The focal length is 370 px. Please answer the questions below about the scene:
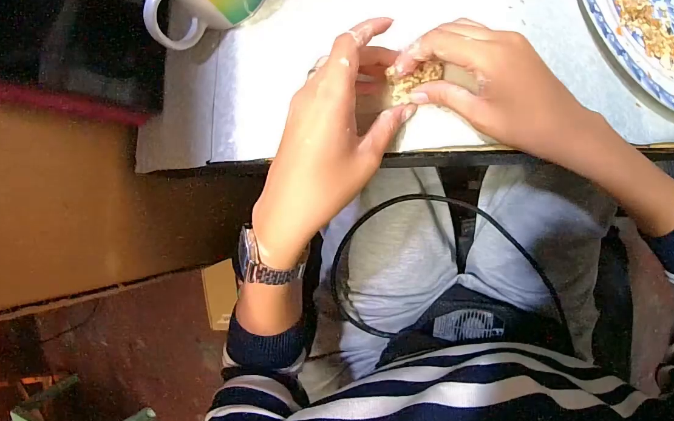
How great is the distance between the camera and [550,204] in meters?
0.354

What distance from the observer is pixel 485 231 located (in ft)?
1.473

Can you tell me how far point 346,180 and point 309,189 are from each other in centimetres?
2.3

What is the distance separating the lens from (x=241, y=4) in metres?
0.270

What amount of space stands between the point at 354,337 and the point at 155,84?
0.353m

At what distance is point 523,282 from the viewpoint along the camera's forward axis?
400 mm

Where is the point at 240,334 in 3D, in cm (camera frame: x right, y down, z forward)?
(-9.1, 11.6, 32.7)

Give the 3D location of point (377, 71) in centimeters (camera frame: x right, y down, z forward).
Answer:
(2.9, -10.0, 25.6)

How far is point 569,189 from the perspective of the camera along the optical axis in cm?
33.9

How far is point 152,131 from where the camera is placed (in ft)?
1.013

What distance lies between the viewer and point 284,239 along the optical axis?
9.16 inches

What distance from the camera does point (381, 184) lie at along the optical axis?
378 mm

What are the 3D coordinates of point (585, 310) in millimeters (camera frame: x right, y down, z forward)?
(305, 131, 379)

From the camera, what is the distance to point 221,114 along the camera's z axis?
29.7cm

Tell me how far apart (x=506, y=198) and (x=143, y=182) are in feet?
1.280
